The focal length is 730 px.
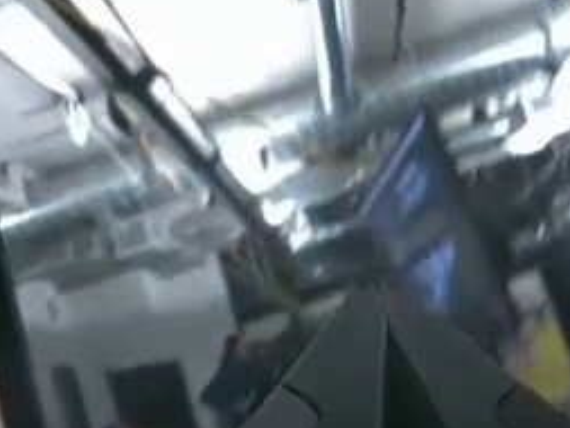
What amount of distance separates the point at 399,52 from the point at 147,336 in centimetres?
264.5

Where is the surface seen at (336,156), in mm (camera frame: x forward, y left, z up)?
(5433, -391, 429)

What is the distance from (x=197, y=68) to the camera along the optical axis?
413.3 centimetres

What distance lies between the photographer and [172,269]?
17.451ft

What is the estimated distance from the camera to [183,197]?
5.470m

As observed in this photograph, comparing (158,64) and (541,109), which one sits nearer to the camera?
(158,64)

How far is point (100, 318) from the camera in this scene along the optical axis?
17.289ft

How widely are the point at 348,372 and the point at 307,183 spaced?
532.6 cm

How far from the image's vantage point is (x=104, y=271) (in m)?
5.361

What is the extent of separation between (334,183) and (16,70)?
2406mm

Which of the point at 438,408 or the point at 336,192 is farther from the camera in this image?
the point at 336,192

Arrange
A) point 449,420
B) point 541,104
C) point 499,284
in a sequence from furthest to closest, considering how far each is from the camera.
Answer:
point 541,104 → point 499,284 → point 449,420

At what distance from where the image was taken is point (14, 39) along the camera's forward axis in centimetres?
331.4

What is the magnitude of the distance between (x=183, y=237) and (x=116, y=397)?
121.0 cm

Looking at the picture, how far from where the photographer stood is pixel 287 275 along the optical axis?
205.87 inches

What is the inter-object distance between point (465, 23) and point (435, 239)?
151.85 inches

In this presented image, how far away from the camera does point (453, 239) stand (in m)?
1.184

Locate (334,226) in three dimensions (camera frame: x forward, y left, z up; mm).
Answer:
(5288, -364, -88)

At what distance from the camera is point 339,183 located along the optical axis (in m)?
5.376

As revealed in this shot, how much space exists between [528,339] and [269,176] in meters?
4.235

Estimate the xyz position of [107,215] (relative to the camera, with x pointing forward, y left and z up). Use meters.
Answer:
(5.459, 1.313, -0.007)

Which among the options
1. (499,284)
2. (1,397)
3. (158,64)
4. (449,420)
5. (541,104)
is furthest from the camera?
(541,104)

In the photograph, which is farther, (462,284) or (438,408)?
(462,284)
